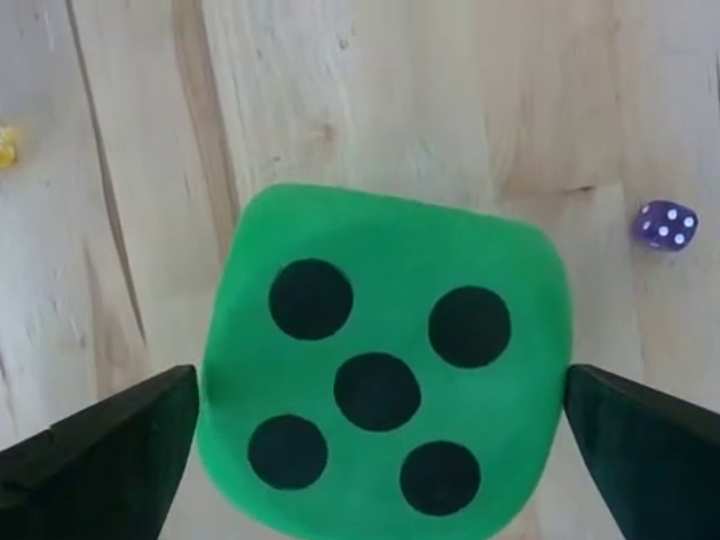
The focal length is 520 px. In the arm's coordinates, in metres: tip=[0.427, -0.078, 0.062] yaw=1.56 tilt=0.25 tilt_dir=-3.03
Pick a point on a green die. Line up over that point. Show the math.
Green die: at (382, 377)
Going straight down, the gripper lands at: (386, 383)
Gap right in the picture ≈ -0.001 m
Gap up in the picture ≈ 0.001 m
Picture right, in the arm's axes = (cos(yaw), sin(yaw)) = (cos(1.56), sin(1.56)) = (0.011, 1.000)
Picture up, in the arm's axes = (-sin(yaw), cos(yaw)) = (-1.000, 0.011)
Move = gap right · picture right + gap up · picture up = -0.001 · (0.011, 1.000) + 0.001 · (-1.000, 0.011) = (-0.001, -0.001) m
Goal = tip + move = (0.427, -0.078) + (-0.001, -0.001) = (0.426, -0.079) m
Length of the move = √((-0.001)² + (-0.001)²) = 0.001 m
Lined up to begin with (within 0.02 m)? 0.001 < 0.02, so yes
